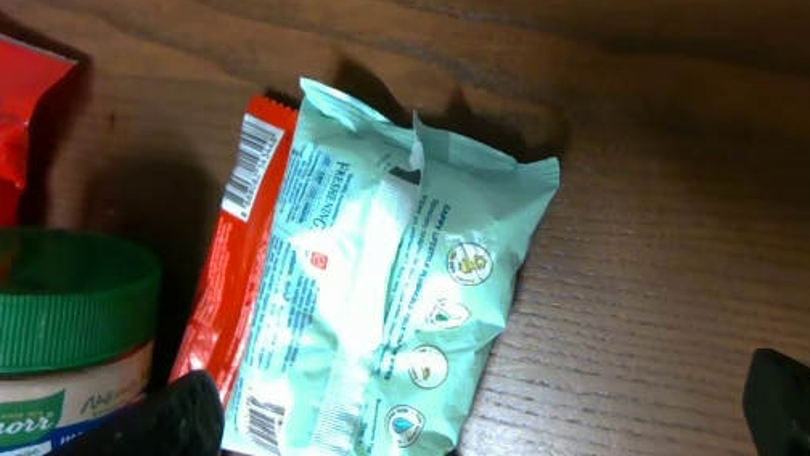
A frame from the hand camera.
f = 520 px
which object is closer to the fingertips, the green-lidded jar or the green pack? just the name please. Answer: The green pack
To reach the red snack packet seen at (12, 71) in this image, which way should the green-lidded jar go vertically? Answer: Up
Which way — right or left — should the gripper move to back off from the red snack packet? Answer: Right
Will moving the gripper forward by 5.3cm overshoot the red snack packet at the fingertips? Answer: No
